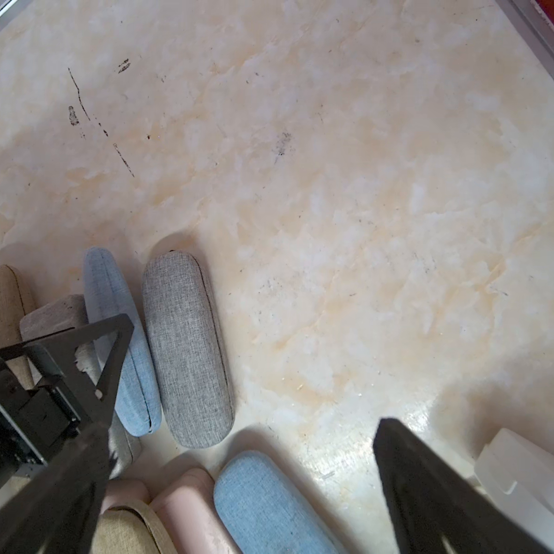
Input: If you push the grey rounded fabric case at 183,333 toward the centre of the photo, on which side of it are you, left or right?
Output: left
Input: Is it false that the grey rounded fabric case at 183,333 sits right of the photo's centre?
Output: yes
